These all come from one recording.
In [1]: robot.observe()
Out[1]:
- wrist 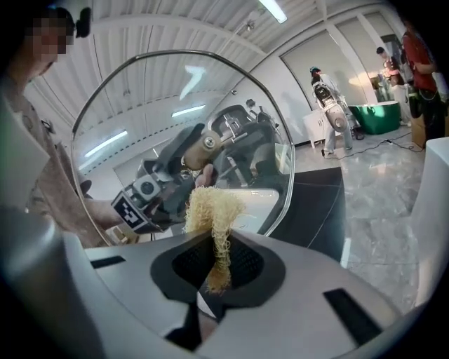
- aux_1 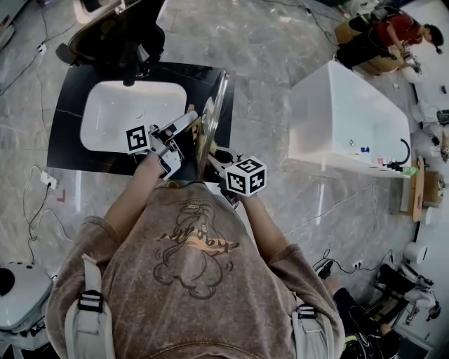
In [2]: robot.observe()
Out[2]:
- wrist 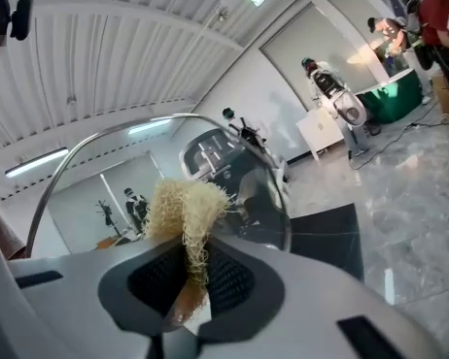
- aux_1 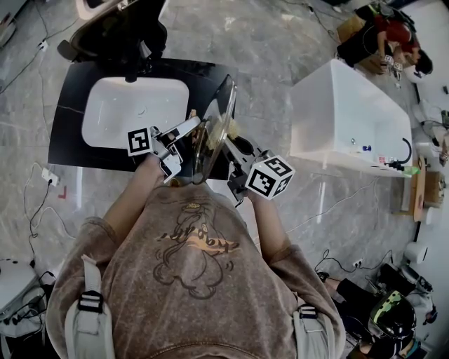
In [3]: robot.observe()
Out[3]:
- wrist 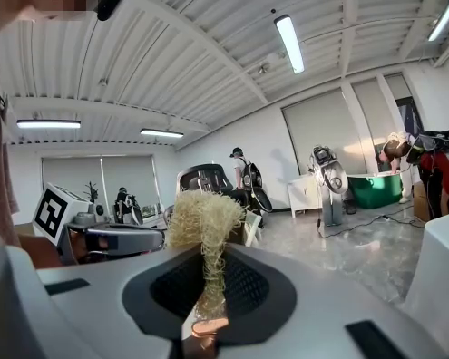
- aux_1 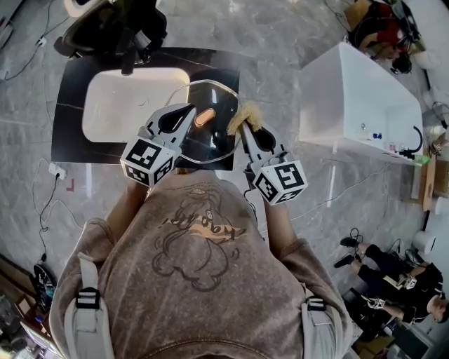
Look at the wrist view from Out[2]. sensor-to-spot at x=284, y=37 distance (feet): 7
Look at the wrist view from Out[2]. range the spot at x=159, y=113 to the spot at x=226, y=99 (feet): 6
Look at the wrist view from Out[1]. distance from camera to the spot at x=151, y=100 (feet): 6
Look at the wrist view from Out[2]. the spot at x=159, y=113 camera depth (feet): 10
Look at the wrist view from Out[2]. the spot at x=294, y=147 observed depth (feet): 10
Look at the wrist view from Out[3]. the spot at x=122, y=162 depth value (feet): 12
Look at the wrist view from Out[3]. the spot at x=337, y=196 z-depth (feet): 6
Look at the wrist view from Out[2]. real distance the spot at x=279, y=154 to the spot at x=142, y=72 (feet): 11
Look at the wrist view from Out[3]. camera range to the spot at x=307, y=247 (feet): 5
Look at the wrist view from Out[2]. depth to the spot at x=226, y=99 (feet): 11
